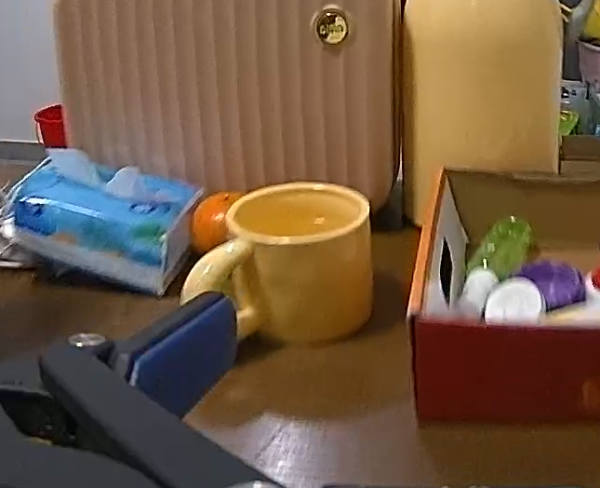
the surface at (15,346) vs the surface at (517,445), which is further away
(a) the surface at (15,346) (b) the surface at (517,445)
(a) the surface at (15,346)
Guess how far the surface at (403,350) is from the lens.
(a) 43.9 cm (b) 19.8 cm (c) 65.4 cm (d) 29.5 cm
(a) 43.9 cm
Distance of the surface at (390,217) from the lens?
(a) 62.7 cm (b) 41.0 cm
(a) 62.7 cm
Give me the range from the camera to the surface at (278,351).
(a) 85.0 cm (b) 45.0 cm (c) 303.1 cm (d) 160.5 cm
(b) 45.0 cm
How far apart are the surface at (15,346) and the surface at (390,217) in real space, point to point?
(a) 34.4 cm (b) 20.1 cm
(a) 34.4 cm
